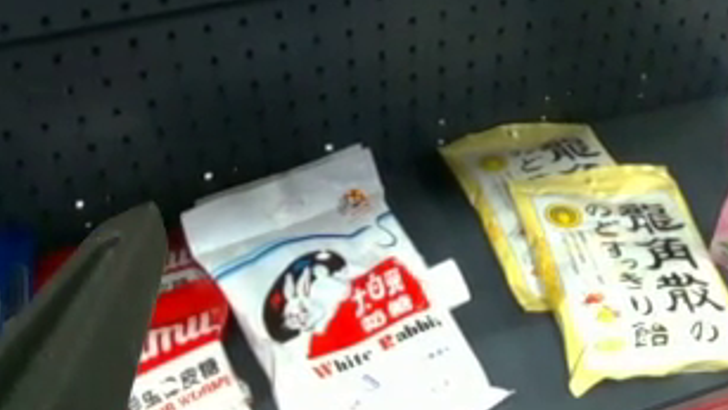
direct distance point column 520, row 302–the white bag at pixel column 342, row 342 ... 5.3 in.
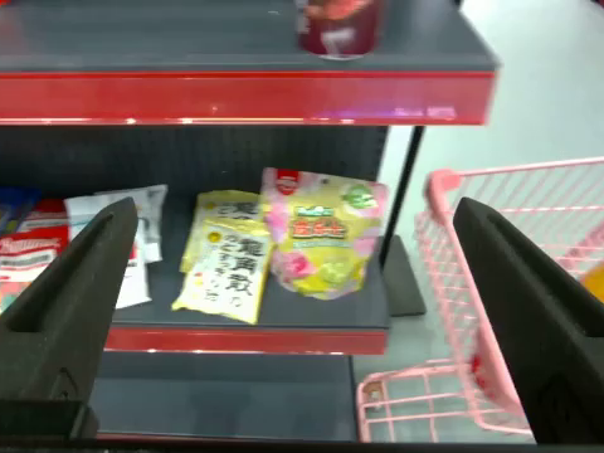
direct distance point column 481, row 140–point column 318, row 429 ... 57.0 in.
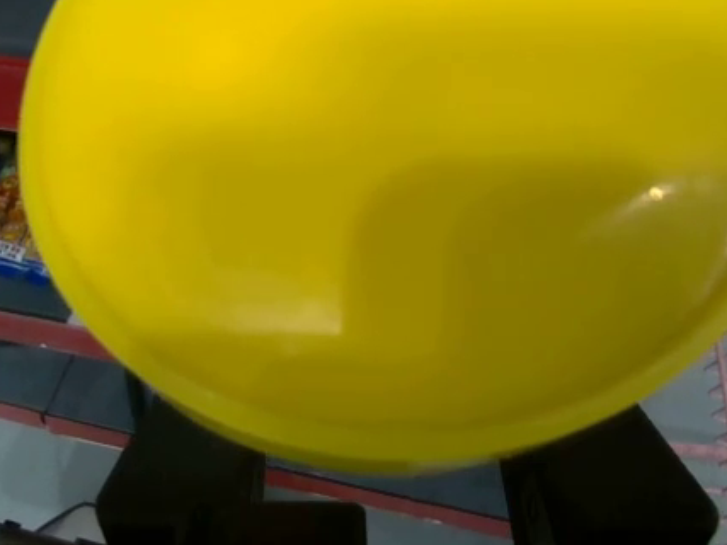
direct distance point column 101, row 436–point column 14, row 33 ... 34.6 in.
